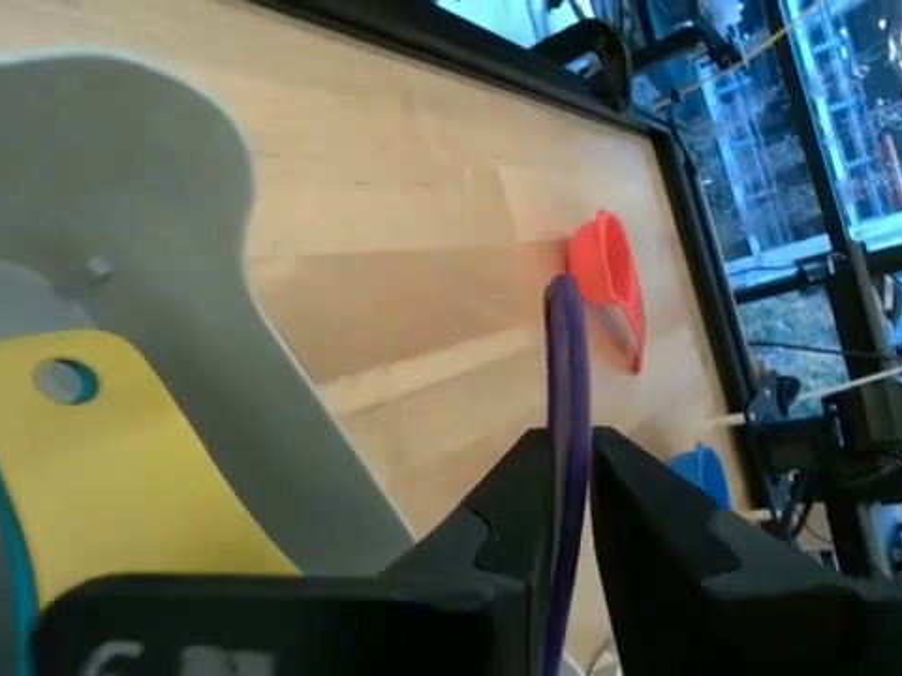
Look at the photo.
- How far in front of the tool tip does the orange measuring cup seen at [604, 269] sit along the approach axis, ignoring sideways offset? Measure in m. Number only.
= 0.276
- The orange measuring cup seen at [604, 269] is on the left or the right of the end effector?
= right
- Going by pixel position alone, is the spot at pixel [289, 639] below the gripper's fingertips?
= yes
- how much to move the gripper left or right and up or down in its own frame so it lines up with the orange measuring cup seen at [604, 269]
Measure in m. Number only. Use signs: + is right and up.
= [0.047, -0.030]
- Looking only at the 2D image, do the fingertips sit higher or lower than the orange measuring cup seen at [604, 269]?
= lower
